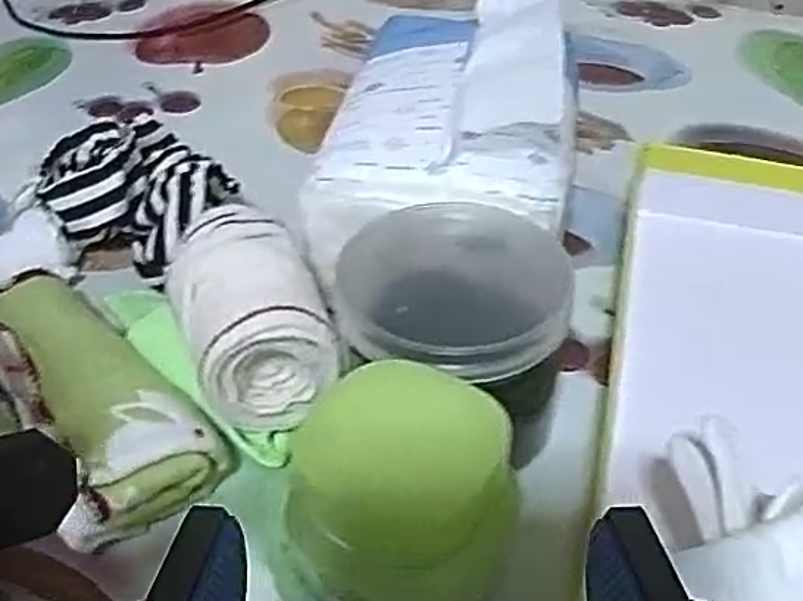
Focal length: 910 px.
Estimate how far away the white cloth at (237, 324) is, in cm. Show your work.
True size ≈ 4.2 cm
Edges: (187, 343), (319, 294)
Size in the image = √((319 - 187)² + (343 - 294)²) = 141 px
Distance from the camera = focal length · true size / size in the image = 910 · 4.2 / 141 = 27.1 cm
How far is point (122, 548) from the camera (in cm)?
25.5
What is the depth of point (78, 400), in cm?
25.8
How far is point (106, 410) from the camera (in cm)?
25.8
